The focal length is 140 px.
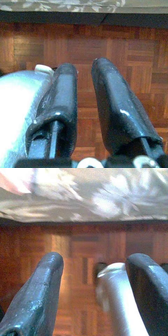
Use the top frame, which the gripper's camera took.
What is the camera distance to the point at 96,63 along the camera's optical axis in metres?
0.084

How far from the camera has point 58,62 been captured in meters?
0.659

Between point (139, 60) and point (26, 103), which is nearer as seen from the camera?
point (26, 103)

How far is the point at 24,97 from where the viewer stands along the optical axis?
133mm

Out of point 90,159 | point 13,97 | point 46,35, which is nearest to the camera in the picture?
point 90,159

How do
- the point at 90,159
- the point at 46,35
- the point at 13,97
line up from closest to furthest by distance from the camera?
the point at 90,159, the point at 13,97, the point at 46,35

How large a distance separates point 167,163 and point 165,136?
0.891 m

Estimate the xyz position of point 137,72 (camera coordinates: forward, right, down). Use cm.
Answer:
(70.5, 27.0, -5.6)

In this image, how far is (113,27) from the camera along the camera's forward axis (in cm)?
64.3

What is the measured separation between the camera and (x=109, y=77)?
0.219ft

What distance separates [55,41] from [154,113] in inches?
24.98

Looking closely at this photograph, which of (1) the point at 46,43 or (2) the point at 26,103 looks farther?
(1) the point at 46,43

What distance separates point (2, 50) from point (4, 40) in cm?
4.3

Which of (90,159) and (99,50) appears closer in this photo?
(90,159)

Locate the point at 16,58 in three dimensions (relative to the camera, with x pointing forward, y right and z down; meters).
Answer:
(0.649, -0.316, -0.119)

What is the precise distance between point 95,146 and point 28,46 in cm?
61.5

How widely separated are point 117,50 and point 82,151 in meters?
0.553

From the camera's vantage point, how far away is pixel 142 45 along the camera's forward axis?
0.678 m

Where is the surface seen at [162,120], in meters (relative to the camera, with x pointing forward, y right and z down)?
(0.764, 0.432, 0.202)

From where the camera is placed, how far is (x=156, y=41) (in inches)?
26.81

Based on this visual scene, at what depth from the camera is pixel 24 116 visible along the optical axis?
0.117 meters

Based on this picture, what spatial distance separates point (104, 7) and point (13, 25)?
42.3 centimetres

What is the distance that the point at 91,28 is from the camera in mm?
636
